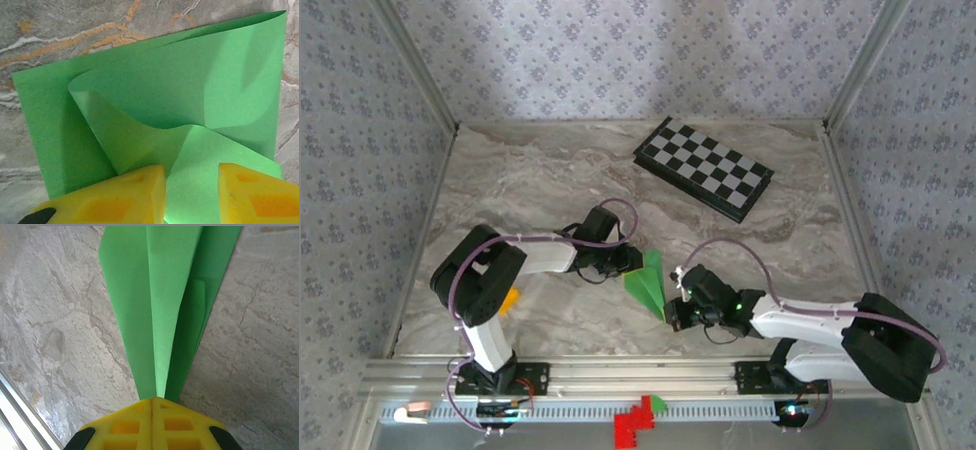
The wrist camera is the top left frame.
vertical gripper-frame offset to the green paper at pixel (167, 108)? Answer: Up: 25 mm.
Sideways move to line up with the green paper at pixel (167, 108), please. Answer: Left: 7 mm.
